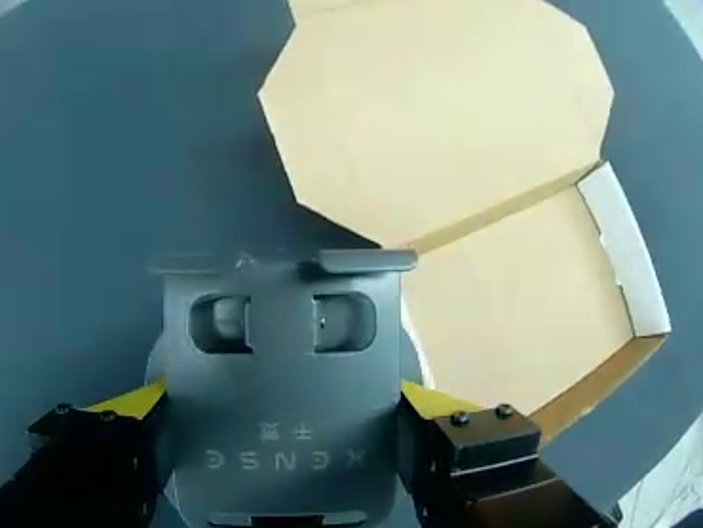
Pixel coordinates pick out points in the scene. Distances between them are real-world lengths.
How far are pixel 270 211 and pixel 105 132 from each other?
0.490 feet

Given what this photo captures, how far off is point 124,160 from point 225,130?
0.260 feet

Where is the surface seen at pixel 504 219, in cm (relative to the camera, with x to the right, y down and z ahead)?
(11.4, -3.1, 28.1)

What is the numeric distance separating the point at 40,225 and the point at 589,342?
0.43 metres

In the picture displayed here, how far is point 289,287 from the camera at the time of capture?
9.8 cm

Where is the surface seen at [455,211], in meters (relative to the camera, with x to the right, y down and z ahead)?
(0.063, -0.030, 0.234)

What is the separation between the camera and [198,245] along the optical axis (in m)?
0.25

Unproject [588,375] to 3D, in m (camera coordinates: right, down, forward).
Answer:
(0.187, 0.086, 0.265)

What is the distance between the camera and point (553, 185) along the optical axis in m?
0.26

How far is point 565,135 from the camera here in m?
0.25

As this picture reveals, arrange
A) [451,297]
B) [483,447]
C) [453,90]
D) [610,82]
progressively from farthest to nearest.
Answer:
[610,82], [451,297], [453,90], [483,447]

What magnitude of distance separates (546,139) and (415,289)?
0.458ft

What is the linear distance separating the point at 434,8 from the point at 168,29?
222mm

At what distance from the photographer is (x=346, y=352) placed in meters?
0.10

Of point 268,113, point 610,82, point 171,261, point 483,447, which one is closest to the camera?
point 483,447

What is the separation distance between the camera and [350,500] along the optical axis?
0.327 feet

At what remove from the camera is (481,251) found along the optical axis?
274mm

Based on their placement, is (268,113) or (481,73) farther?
(481,73)

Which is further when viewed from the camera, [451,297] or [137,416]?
[451,297]

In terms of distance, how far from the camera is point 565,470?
25.4 centimetres

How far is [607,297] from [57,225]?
1.417 feet

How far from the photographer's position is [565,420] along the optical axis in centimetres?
22.0

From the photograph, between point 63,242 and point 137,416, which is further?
point 63,242
